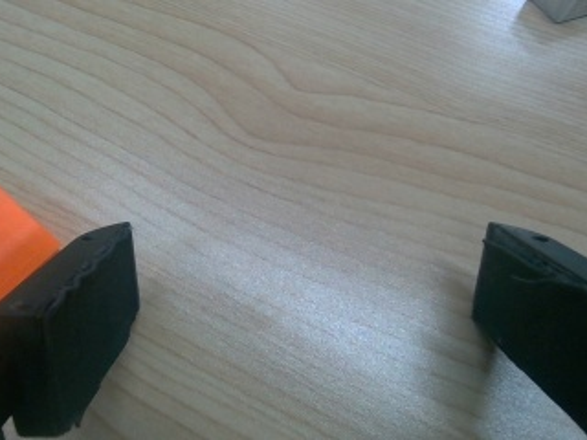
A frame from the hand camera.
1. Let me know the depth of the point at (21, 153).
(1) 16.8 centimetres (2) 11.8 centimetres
(2)
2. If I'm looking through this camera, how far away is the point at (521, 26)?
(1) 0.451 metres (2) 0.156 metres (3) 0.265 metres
(2)
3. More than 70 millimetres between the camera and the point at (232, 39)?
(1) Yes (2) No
(1)
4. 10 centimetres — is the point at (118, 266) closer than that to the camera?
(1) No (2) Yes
(2)
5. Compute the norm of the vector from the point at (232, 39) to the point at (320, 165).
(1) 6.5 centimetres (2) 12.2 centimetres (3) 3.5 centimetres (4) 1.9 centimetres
(1)
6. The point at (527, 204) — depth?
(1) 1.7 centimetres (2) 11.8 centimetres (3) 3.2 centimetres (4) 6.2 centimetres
(2)
